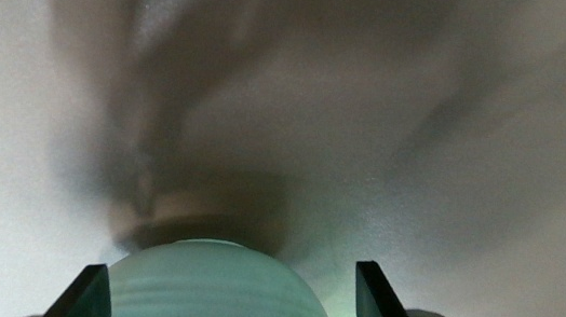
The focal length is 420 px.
I'd like to know the vertical offset, gripper frame, from my fingers' line to the green bowl @ (205, 308). I need it in cm. Answer: 0.9 down
teleop check: sideways distance from claw to the green bowl @ (205, 308)? I need it in cm. Answer: 1.0 to the left
